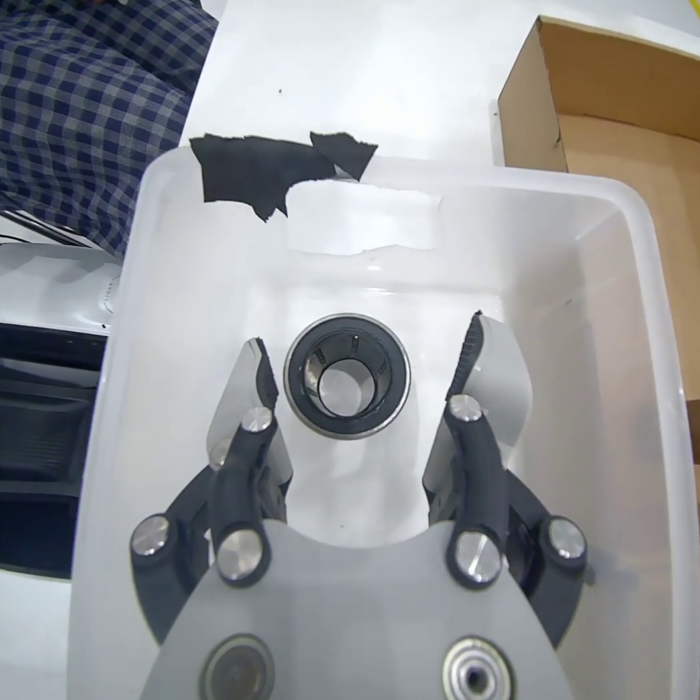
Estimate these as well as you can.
The estimated width of the bushing is 4.9 centimeters.
The z-distance from the camera to the bushing is 12.3 centimeters.
